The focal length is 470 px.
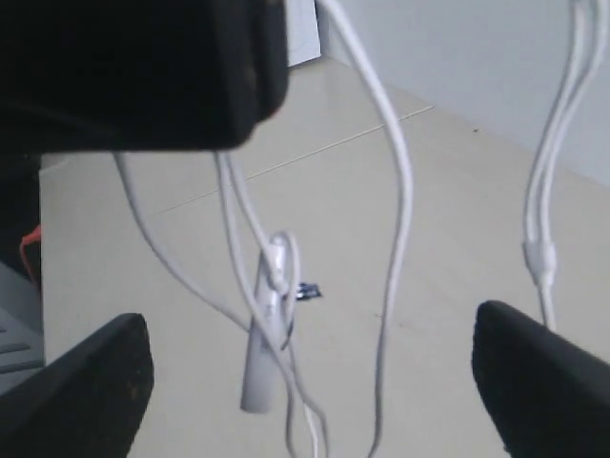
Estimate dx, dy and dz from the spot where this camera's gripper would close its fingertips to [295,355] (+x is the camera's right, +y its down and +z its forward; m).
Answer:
(-0.009, 0.116, 0.365)

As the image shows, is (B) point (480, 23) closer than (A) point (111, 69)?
No

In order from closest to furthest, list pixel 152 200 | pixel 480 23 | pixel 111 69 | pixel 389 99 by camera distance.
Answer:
pixel 111 69, pixel 480 23, pixel 152 200, pixel 389 99

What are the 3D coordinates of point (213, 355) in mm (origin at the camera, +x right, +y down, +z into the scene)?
(-96, 155, 504)

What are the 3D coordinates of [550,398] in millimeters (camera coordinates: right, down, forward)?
(46, 35, 88)

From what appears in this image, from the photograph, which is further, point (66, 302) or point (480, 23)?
point (480, 23)

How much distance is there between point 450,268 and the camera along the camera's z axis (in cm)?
54.4

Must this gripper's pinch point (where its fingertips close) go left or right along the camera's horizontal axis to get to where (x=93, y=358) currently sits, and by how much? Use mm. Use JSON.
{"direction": "left", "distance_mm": 43}

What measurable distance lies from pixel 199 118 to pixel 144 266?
610mm

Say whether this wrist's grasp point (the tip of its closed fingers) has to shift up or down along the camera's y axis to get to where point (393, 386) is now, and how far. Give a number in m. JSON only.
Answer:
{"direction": "down", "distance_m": 0.131}

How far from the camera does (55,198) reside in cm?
82.9

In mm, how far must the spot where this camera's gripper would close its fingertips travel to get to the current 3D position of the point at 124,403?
45

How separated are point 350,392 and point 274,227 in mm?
275

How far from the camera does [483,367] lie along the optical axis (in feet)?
0.380

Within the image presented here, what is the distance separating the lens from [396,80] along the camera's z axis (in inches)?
37.11

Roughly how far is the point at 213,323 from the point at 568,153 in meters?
0.513

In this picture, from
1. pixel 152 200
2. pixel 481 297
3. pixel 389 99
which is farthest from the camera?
pixel 389 99

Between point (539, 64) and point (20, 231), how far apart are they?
917 mm

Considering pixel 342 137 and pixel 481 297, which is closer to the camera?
pixel 481 297

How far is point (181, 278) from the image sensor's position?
60.2cm

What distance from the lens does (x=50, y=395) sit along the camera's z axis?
0.080 meters

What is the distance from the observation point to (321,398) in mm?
443

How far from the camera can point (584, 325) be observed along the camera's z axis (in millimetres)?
458

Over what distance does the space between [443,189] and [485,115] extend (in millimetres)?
177

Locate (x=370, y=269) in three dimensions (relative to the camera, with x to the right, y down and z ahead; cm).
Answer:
(8.0, 7.1, 56.4)

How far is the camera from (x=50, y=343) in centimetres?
55.9

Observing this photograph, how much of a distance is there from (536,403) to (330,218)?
56.2 cm
